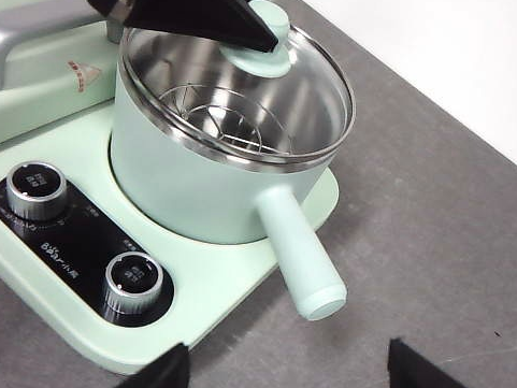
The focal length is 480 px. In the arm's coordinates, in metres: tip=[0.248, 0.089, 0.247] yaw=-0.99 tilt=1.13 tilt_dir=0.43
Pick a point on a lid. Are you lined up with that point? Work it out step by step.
Lid: at (259, 98)
Where the gripper would land if it went straight down: below the picture
Gap right in the picture ≈ 0.006 m
Gap up in the picture ≈ 0.268 m
Picture right, in the arm's axes = (cos(yaw), sin(yaw)) = (cos(-0.99), sin(-0.99)) = (0.549, -0.836)
Picture up, in the arm's axes = (-sin(yaw), cos(yaw)) = (0.836, 0.549)
Move = gap right · picture right + gap up · picture up = 0.006 · (0.549, -0.836) + 0.268 · (0.836, 0.549) = (0.227, 0.142) m
New position = tip + move = (0.248, 0.089) + (0.227, 0.142) = (0.475, 0.231) m
Distance to move = √(0.227² + 0.142²) = 0.268 m
Lined up (within 0.02 m)? 0.268 ≥ 0.02, so no
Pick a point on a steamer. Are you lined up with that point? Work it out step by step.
Steamer: at (205, 178)
Where the gripper would land if it went straight down: below the picture
Gap right in the picture ≈ -0.023 m
Gap up in the picture ≈ 0.163 m
Picture right, in the arm's axes = (cos(yaw), sin(yaw)) = (cos(-0.99), sin(-0.99)) = (0.549, -0.836)
Picture up, in the arm's axes = (-sin(yaw), cos(yaw)) = (0.836, 0.549)
Move = gap right · picture right + gap up · picture up = -0.023 · (0.549, -0.836) + 0.163 · (0.836, 0.549) = (0.124, 0.109) m
New position = tip + move = (0.248, 0.089) + (0.124, 0.109) = (0.372, 0.198) m
Distance to move = √(0.124² + 0.109²) = 0.165 m
Lined up (within 0.02 m)? 0.165 ≥ 0.02, so no
